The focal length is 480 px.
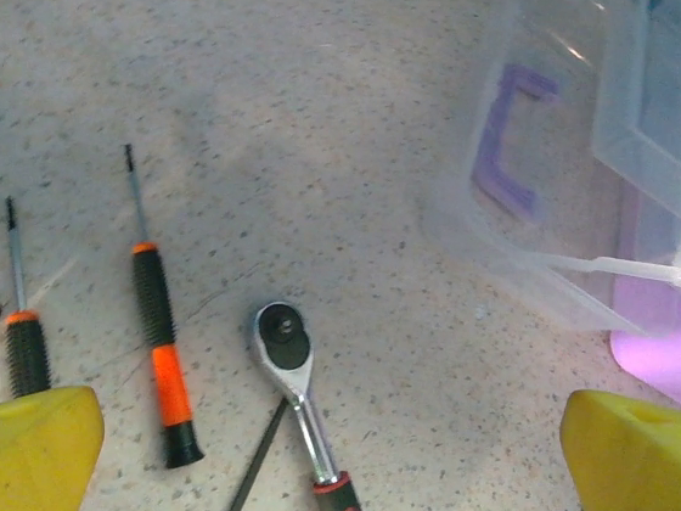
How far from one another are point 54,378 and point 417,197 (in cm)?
21.5

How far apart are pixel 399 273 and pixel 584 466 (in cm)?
18.7

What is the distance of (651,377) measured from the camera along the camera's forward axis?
0.321m

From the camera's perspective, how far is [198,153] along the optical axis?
24.0cm

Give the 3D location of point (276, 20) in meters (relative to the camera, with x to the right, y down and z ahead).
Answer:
(-0.040, -0.146, 0.287)

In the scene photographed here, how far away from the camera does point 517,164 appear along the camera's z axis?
0.345 metres

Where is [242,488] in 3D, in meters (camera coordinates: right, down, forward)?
(-0.042, 0.100, 0.203)

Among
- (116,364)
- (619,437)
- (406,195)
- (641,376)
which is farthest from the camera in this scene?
(641,376)

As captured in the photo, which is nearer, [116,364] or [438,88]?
[116,364]

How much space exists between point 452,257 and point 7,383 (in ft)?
0.768

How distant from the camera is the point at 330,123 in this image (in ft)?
0.925

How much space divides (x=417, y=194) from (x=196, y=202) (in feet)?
0.449

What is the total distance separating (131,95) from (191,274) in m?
0.097

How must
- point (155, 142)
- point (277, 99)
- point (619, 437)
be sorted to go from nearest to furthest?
point (619, 437)
point (155, 142)
point (277, 99)

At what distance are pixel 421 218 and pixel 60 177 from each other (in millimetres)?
196

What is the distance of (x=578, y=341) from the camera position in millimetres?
323

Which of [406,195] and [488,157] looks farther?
[488,157]

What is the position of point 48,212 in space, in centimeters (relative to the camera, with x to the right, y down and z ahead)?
(-12.8, -1.9, 20.0)

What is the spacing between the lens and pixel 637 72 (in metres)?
0.205

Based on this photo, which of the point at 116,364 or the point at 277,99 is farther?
the point at 277,99

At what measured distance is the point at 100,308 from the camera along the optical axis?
7.87 inches

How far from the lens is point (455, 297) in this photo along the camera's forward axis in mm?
287

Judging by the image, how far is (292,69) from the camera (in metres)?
0.281
